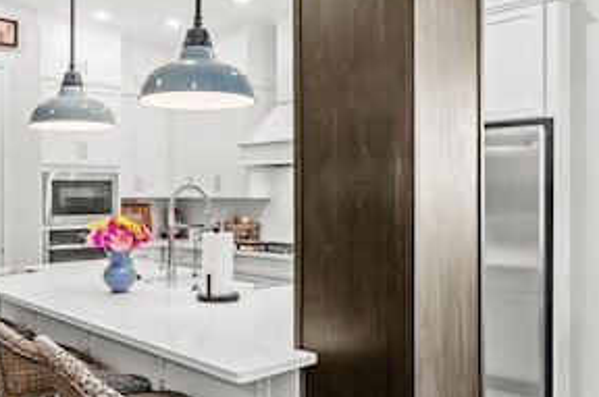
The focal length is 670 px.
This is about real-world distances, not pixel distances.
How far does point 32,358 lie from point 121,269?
754 millimetres

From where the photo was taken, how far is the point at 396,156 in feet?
5.68

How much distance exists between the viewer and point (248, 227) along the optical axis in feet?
19.6

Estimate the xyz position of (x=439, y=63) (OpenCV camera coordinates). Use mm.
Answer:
(359, -356, 1796)

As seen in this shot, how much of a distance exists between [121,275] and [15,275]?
41.3 inches

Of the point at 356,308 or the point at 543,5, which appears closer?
the point at 356,308

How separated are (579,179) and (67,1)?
3.75 meters

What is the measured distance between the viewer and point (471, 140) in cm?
194

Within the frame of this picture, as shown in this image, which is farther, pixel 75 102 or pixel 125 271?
pixel 75 102

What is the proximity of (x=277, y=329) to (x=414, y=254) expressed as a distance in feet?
2.35

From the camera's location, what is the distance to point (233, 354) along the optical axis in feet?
6.25

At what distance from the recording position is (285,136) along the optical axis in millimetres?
5128

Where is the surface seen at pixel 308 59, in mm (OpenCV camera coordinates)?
(21, -410, 1966)

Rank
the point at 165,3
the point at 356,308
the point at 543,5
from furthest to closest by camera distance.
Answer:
1. the point at 165,3
2. the point at 543,5
3. the point at 356,308

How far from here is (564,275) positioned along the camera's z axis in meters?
3.50

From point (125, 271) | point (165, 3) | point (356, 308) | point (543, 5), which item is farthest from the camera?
point (165, 3)

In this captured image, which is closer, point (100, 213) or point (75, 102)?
point (75, 102)

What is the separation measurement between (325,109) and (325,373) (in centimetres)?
75

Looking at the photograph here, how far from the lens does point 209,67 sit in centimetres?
264

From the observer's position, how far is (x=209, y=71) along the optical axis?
2629 mm

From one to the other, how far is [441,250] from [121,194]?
4.57 metres

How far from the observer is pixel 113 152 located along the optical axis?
5.70 meters

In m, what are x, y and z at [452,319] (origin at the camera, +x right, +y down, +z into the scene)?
(0.40, 0.32, 1.86)
